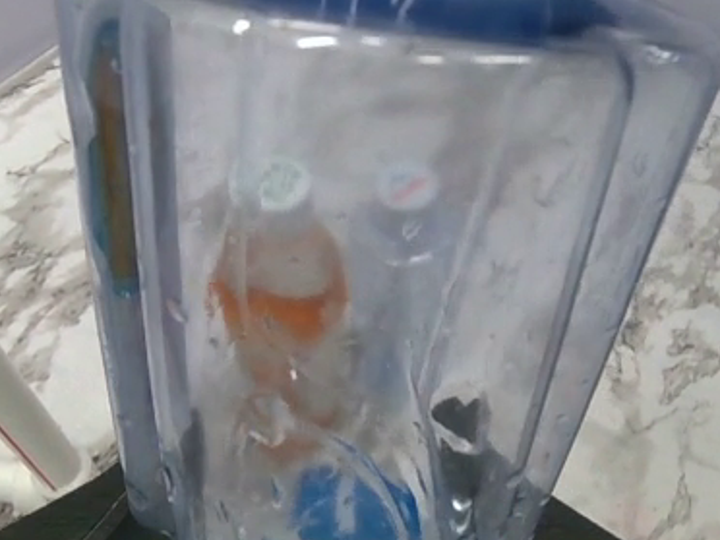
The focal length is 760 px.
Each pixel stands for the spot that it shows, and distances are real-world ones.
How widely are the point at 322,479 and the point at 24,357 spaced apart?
50.0cm

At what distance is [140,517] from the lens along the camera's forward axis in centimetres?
9.7

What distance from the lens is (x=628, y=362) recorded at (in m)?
0.527

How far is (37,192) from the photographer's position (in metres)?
0.601

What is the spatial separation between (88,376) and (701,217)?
1.583 ft

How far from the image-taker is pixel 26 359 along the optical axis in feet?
1.672

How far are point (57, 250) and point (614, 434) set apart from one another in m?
0.419

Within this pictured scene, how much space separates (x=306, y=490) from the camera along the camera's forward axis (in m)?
0.066

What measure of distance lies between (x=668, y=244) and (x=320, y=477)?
1.909 feet

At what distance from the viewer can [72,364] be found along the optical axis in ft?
1.668

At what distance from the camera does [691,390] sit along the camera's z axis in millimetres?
515

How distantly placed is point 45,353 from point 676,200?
0.498m

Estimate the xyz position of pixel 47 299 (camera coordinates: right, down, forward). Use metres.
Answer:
(-0.224, 0.021, 0.540)

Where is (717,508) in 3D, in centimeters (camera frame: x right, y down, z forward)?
(22.4, 14.9, 46.4)

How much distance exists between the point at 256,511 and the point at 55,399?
470 mm

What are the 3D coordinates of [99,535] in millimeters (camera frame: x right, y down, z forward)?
(-30, 31, 86)

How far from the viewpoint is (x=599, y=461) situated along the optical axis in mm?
480

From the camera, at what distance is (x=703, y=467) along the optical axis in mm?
480
